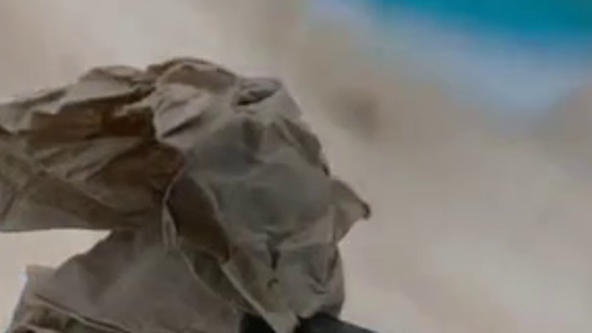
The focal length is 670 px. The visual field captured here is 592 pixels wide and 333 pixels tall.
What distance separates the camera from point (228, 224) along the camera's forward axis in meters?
0.117

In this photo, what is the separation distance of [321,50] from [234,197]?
12.00 inches

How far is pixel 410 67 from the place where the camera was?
0.406m

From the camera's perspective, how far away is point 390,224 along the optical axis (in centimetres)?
37.6

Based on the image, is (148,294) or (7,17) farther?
(7,17)

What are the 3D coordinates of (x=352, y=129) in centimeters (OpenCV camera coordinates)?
(3.1, -2.1, 39.5)

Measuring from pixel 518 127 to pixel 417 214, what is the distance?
0.248 feet

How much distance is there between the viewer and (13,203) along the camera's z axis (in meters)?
0.133

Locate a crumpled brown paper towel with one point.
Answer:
(174, 232)

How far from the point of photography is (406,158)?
1.273 ft

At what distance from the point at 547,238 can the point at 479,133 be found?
6.8 cm

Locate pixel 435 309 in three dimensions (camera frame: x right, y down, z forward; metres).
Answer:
(0.073, 0.076, 0.361)

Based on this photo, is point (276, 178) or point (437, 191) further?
point (437, 191)

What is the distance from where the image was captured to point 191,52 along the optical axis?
415mm

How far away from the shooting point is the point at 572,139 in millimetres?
389

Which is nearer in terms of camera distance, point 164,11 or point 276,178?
point 276,178

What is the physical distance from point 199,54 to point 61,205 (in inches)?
11.45

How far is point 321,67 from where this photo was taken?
408 mm
